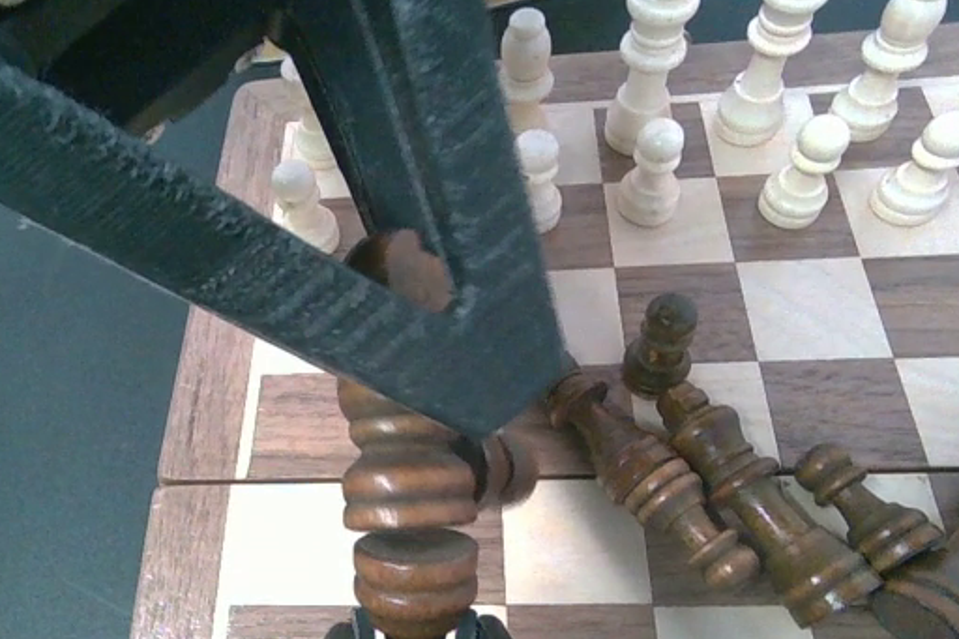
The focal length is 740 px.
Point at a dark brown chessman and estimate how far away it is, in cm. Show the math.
Pixel: (817, 576)
Edge pixels: (670, 391), (842, 606)
Span in the image = √((842 − 670)² + (606 − 391)²) = 275 px
Physical span ≈ 5.2 cm
Depth = focal length × physical span ÷ span in the image = 740 × 5.2 ÷ 275 = 14.0 cm
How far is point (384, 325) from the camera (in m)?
0.08
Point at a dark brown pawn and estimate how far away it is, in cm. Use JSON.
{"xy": [888, 533], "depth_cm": 13.9}
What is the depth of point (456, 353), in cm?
8.0
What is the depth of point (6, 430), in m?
0.22
